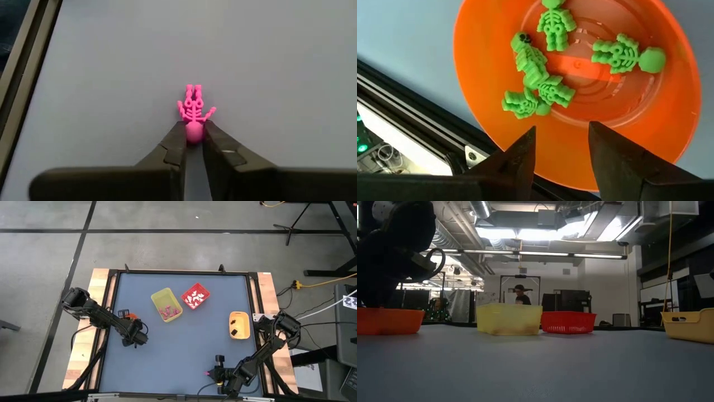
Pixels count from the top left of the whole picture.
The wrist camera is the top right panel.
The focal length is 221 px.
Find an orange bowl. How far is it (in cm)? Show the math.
Pixel: (670, 112)
Opposite edges: (458, 80), (700, 80)
Size in the image = 700 - 458 = 242 px
Real size: about 11.2 cm
Distance from the camera = focal length * real size / size in the image = 221 * 11.2 / 242 = 10.2 cm
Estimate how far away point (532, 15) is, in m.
0.128
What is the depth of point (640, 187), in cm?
5.8
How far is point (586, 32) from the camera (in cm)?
12.2
